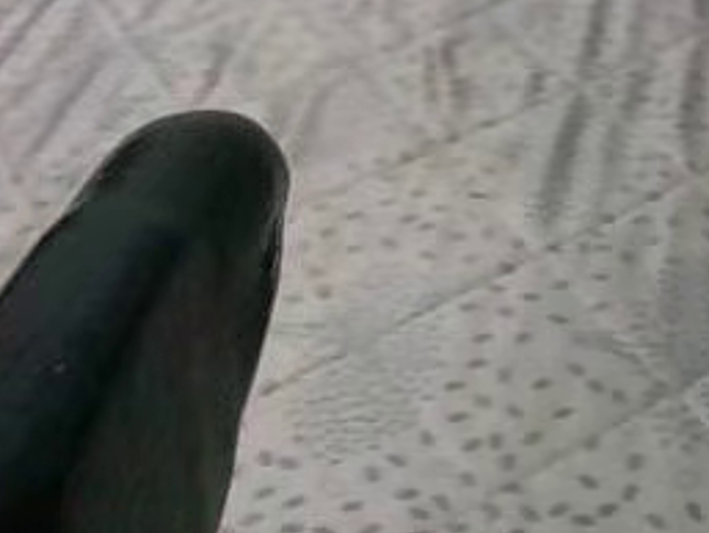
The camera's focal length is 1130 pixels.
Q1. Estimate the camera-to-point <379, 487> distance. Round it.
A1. 48 cm.

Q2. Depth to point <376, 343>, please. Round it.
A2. 53 cm.

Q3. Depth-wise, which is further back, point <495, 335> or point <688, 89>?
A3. Point <688, 89>.

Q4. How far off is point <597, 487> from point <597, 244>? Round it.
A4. 13 cm.

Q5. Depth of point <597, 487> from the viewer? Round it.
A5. 47 cm.

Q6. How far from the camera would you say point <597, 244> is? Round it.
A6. 55 cm.

